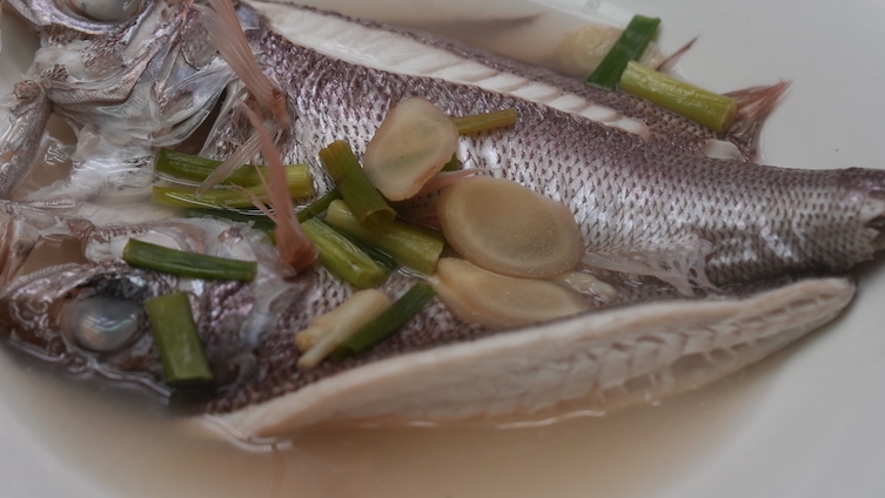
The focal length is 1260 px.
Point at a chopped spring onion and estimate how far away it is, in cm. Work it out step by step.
Pixel: (228, 194)
Edges: (151, 200), (313, 188)
Apparent size = sqrt((313 - 151)**2 + (200 - 188)**2) = 162 px
Real size ~ 3.7 cm
Distance = focal length * real size / apparent size = 1260 * 3.7 / 162 = 28.8 cm
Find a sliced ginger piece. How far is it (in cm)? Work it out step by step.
Pixel: (502, 296)
Edges: (434, 285), (588, 308)
Apparent size = sqrt((588 - 434)**2 + (308 - 285)**2) = 156 px
Real size ~ 3.3 cm
Distance = focal length * real size / apparent size = 1260 * 3.3 / 156 = 26.7 cm
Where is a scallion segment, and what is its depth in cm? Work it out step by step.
Pixel: (235, 177)
Edges: (155, 162), (313, 181)
Apparent size = sqrt((313 - 155)**2 + (181 - 162)**2) = 159 px
Real size ~ 3.6 cm
Distance = focal length * real size / apparent size = 1260 * 3.6 / 159 = 28.5 cm
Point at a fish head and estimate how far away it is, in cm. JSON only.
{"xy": [121, 325], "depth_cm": 26.0}
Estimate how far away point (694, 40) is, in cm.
33.2
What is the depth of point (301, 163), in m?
0.287
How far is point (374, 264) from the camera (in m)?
0.271
